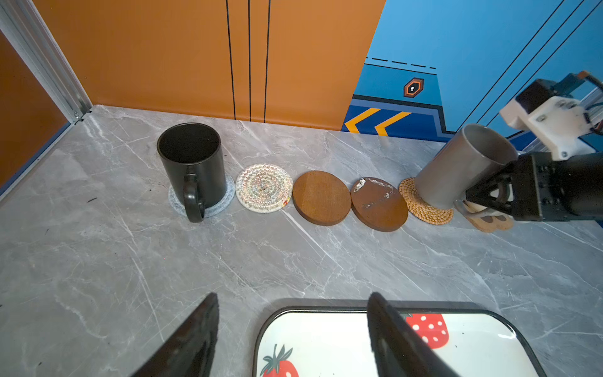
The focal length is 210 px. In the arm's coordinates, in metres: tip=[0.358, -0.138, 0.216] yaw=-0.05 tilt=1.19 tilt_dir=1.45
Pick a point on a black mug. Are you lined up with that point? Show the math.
Black mug: pixel (189, 144)
Spot straight below the gripper: (263, 353)
Error right in the image ≈ -0.137 m
Error up in the image ≈ 0.234 m
Image right, in the arm's axes = (cos(yaw), sin(yaw)) = (cos(-0.05), sin(-0.05)) = (0.999, -0.050)
Image up, in the arm's axes = (-sin(yaw), cos(yaw)) = (0.050, 0.999)
Move = error right × image right + error up × image up = -0.137 × (0.999, -0.050) + 0.234 × (0.050, 0.999) = (-0.125, 0.241) m
New position = tip + move = (0.358, -0.138) + (-0.125, 0.241) = (0.233, 0.103) m
Distance to move = √((-0.125)² + 0.241²) = 0.271 m
Lined up (within 0.02 m)? 0.271 ≥ 0.02, so no
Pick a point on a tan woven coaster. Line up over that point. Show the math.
Tan woven coaster: pixel (432, 215)
Spot straight below the gripper: (263, 353)
Error right in the image ≈ 0.302 m
Error up in the image ≈ 0.198 m
Image right, in the arm's axes = (cos(yaw), sin(yaw)) = (cos(-0.05), sin(-0.05)) = (0.999, -0.050)
Image up, in the arm's axes = (-sin(yaw), cos(yaw)) = (0.050, 0.999)
Move = error right × image right + error up × image up = 0.302 × (0.999, -0.050) + 0.198 × (0.050, 0.999) = (0.312, 0.183) m
New position = tip + move = (0.358, -0.138) + (0.312, 0.183) = (0.670, 0.045) m
Distance to move = √(0.312² + 0.183²) = 0.362 m
Lined up to begin with (within 0.02 m)? 0.362 ≥ 0.02, so no
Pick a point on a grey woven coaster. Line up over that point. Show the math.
Grey woven coaster: pixel (220, 206)
Spot straight below the gripper: (263, 353)
Error right in the image ≈ -0.084 m
Error up in the image ≈ 0.182 m
Image right, in the arm's axes = (cos(yaw), sin(yaw)) = (cos(-0.05), sin(-0.05)) = (0.999, -0.050)
Image up, in the arm's axes = (-sin(yaw), cos(yaw)) = (0.050, 0.999)
Move = error right × image right + error up × image up = -0.084 × (0.999, -0.050) + 0.182 × (0.050, 0.999) = (-0.075, 0.186) m
New position = tip + move = (0.358, -0.138) + (-0.075, 0.186) = (0.283, 0.048) m
Distance to move = √((-0.075)² + 0.186²) = 0.201 m
Lined up to begin with (within 0.02 m)? 0.201 ≥ 0.02, so no
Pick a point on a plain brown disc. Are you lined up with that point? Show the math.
Plain brown disc: pixel (321, 194)
Spot straight below the gripper: (263, 353)
Error right in the image ≈ 0.085 m
Error up in the image ≈ 0.219 m
Image right, in the arm's axes = (cos(yaw), sin(yaw)) = (cos(-0.05), sin(-0.05)) = (0.999, -0.050)
Image up, in the arm's axes = (-sin(yaw), cos(yaw)) = (0.050, 0.999)
Move = error right × image right + error up × image up = 0.085 × (0.999, -0.050) + 0.219 × (0.050, 0.999) = (0.096, 0.215) m
New position = tip + move = (0.358, -0.138) + (0.096, 0.215) = (0.454, 0.077) m
Distance to move = √(0.096² + 0.215²) = 0.235 m
Lined up (within 0.02 m)? 0.235 ≥ 0.02, so no
